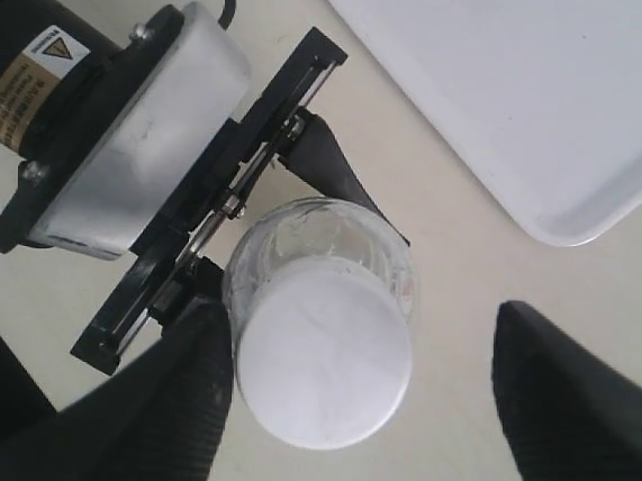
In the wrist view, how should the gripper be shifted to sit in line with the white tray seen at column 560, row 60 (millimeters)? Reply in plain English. I'd say 128 millimeters right and 28 millimeters up.
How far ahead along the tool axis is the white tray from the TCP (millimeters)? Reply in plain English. Looks like 253 millimeters.
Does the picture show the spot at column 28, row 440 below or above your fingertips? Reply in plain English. The spot at column 28, row 440 appears below the fingertips in the picture.
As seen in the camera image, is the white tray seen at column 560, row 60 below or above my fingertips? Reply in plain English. The white tray seen at column 560, row 60 appears above the fingertips in the camera image.
